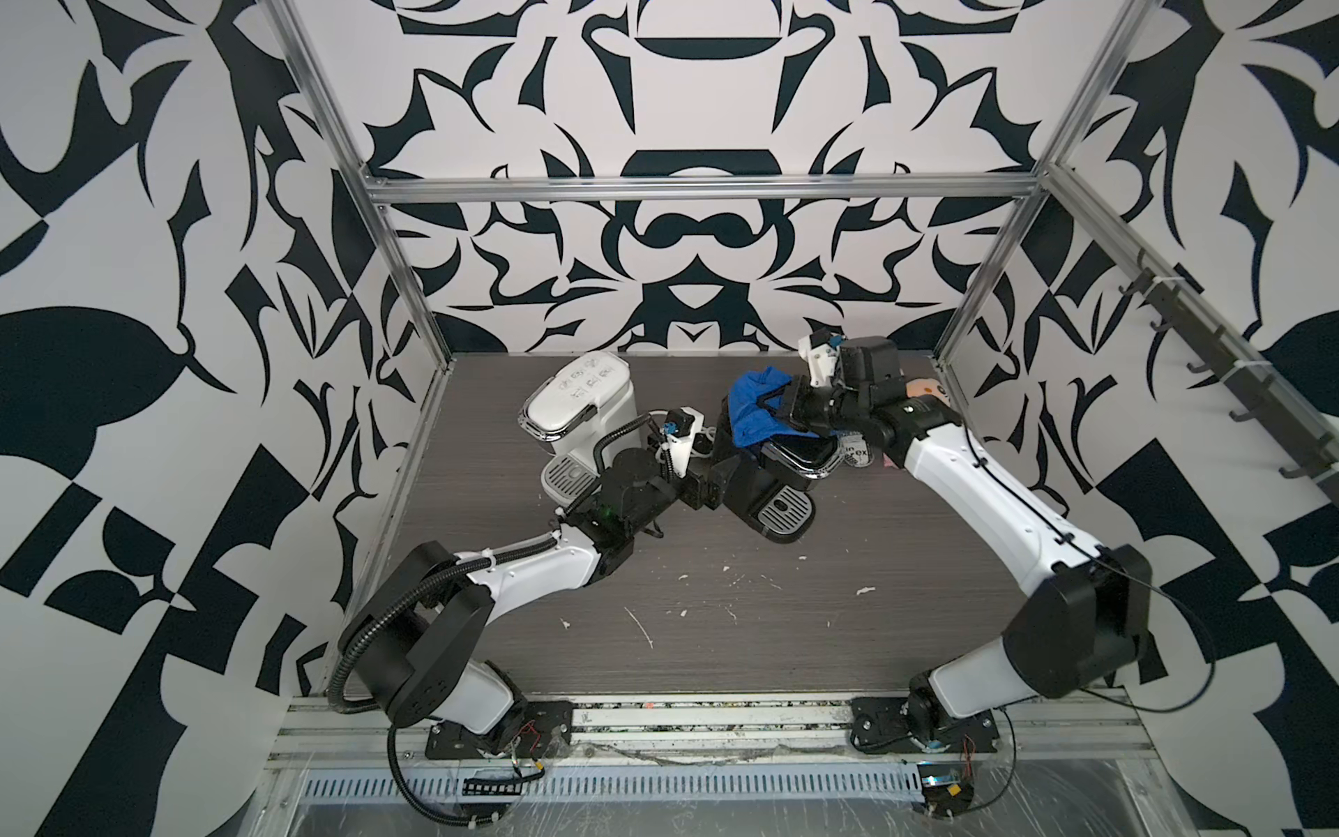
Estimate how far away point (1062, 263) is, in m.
0.90
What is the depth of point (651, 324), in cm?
120.1
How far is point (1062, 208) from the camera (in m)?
0.86
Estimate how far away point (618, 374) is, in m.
0.88
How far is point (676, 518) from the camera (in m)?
0.97
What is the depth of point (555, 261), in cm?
107.3
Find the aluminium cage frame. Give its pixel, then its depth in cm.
(1039, 185), 92.0 cm
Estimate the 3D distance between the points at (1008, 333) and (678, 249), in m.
0.67
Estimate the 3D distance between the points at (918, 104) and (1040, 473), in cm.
67.2
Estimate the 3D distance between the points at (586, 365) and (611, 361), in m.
0.04
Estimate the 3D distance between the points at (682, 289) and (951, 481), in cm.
72.5
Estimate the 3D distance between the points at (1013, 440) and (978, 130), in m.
0.57
